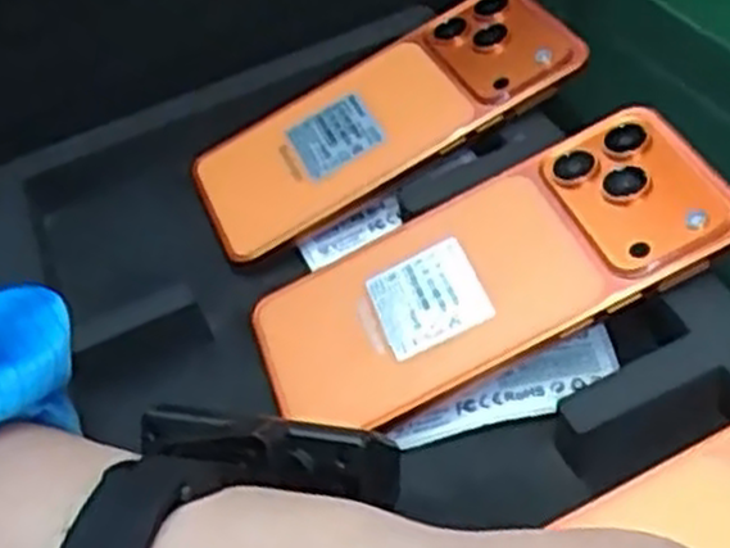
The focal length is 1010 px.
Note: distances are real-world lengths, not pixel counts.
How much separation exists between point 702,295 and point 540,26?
148 millimetres

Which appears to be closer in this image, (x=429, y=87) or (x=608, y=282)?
(x=608, y=282)

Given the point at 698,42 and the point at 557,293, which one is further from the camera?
the point at 698,42

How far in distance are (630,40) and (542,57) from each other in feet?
0.340

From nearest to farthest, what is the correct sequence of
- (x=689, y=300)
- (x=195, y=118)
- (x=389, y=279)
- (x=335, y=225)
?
(x=689, y=300) < (x=389, y=279) < (x=335, y=225) < (x=195, y=118)

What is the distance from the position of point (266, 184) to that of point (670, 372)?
0.618 feet

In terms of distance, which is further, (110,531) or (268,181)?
(268,181)

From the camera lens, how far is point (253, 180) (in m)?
0.423

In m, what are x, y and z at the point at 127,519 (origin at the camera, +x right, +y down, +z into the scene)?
(-0.052, 0.054, 0.226)

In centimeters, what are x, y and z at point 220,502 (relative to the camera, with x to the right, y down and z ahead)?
(-3.2, 5.1, 22.8)

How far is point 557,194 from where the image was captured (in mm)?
355

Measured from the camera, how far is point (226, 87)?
1.492 ft

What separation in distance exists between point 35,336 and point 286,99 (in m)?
0.203

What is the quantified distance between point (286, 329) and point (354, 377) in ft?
0.120

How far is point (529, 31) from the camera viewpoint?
413 millimetres

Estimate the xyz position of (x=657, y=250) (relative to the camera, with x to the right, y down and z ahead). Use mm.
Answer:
(94, -7, 322)

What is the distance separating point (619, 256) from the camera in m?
0.328

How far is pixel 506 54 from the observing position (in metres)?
0.411

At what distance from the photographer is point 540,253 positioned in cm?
34.2

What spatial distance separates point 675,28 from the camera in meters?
0.487

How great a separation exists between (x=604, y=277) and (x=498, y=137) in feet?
0.311

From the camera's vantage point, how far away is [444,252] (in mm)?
356

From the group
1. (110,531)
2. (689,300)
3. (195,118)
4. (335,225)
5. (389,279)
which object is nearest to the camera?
(110,531)
